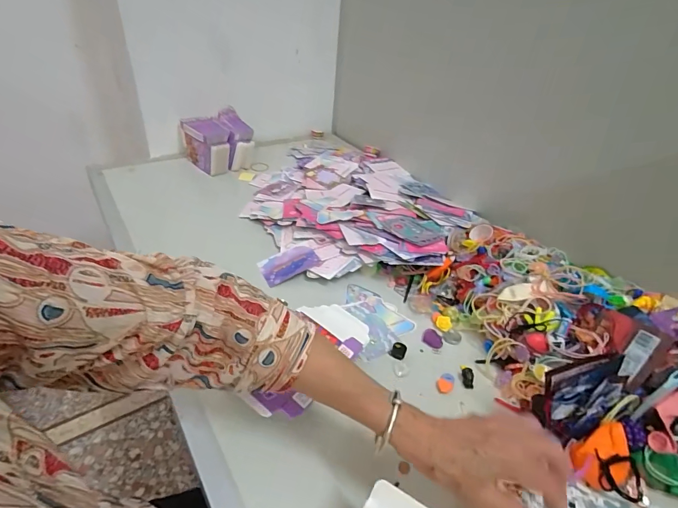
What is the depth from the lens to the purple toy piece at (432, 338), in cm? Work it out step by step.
Edges: (423, 332), (442, 346)
Actual size across the line of sight ≈ 3.2 cm
Apparent size = sqrt((442 - 423)^2 + (346 - 332)^2) = 24 px
Focal length ≈ 390 px
Depth = focal length * actual size / apparent size = 390 * 3.2 / 24 = 52.0 cm
